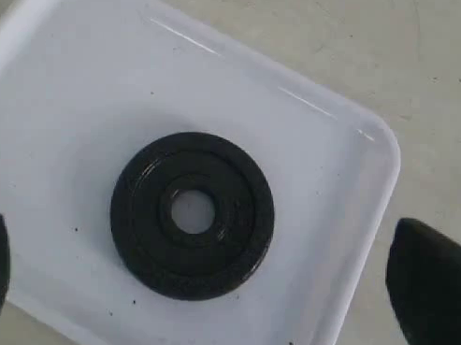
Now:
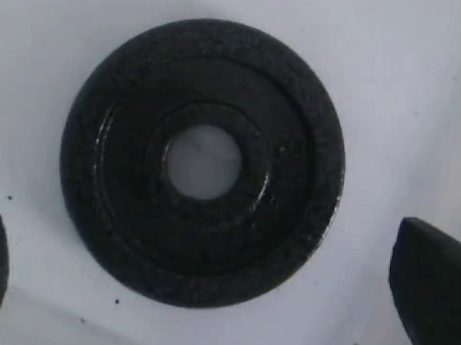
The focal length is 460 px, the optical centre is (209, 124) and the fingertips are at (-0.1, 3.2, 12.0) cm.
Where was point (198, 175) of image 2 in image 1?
[189, 220]
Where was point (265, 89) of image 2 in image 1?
[228, 169]
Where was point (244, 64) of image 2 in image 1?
[216, 154]
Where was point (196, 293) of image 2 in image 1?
[186, 286]
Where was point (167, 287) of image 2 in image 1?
[168, 281]
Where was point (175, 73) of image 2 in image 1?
[178, 158]
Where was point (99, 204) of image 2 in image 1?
[131, 229]
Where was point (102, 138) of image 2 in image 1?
[135, 191]
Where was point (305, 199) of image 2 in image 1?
[251, 232]
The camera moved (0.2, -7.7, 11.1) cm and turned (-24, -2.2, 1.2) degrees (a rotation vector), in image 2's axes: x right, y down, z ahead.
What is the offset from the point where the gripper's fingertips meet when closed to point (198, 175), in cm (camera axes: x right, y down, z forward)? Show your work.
Same point in image 1: (189, 220)
Lens distortion: small
Corrected for the turn = (189, 220) rotated by (24, 2.2, -1.2) degrees = (207, 25)
Shift in y = 25 − 175 = -150 px
Pixels from centre = 25 − 124 = -99 px
Depth = (focal length × move down − pixels from centre × move ahead) ÷ shift = (460 × (-7.7) − (-99) × 11.1) ÷ (-150) = (-3542 − (-1098.9)) ÷ (-150) = -2443.1 ÷ (-150) = 16.3 cm
Right of the camera = (x − centre x) × depth ÷ focal length = (198 − 209) × 16.3 ÷ 460 = -0.4 cm
Down from the camera = (y − centre y) × depth ÷ focal length = (175 − 124) × 16.3 ÷ 460 = 1.8 cm
Offset = (right, down, depth) − fingertips = (-0.4, 1.8, 16.3) − (-0.1, 3.2, 12.0) = (-0.3, -1.4, 4.3) cm
Would the fingertips close on that exact spot? no
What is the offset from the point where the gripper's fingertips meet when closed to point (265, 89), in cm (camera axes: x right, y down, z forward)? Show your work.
Same point in image 1: (228, 169)
Lens distortion: small
Corrected for the turn = (228, 169) rotated by (24, 2.2, -1.2) degrees = (246, -30)
Shift in y = -30 − 89 = -119 px
Pixels from centre = -30 − 124 = -154 px
Depth = (focal length × move down − pixels from centre × move ahead) ÷ shift = (460 × (-7.7) − (-154) × 11.1) ÷ (-119) = (-3542 − (-1709.4)) ÷ (-119) = -1832.6 ÷ (-119) = 15.4 cm
Right of the camera = (x − centre x) × depth ÷ focal length = (265 − 209) × 15.4 ÷ 460 = 1.9 cm
Down from the camera = (y − centre y) × depth ÷ focal length = (89 − 124) × 15.4 ÷ 460 = -1.2 cm
Offset = (right, down, depth) − fingertips = (1.9, -1.2, 15.4) − (-0.1, 3.2, 12.0) = (2.0, -4.4, 3.4) cm
Would the fingertips close on that exact spot? no
